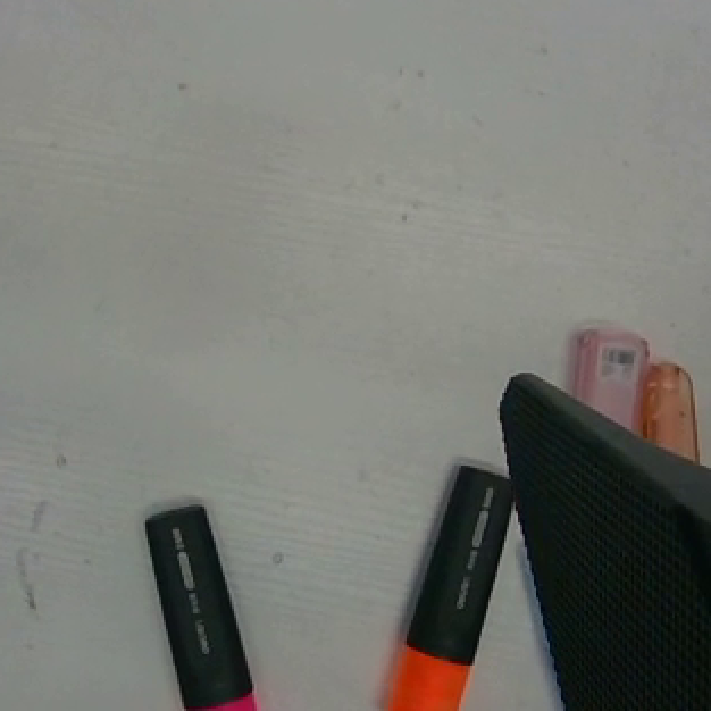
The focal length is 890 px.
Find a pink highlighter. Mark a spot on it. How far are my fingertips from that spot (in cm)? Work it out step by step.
Where the fingertips would meet: pixel (226, 437), depth ≈ 14.8 cm
Pink highlighter: pixel (612, 357), depth ≈ 34.5 cm
Ahead = object depth − fingertip depth = 34.5 − 14.8 = 19.7 cm
Right of the fingertips ≈ 14.0 cm
Down from the fingertips ≈ 0.2 cm
Distance = √(ahead² + right² + down²) = √(19.7² + 14.0² + 0.2²) = 24.2 cm
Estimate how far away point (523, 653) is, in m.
0.354
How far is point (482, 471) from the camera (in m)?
0.345
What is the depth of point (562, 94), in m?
0.360
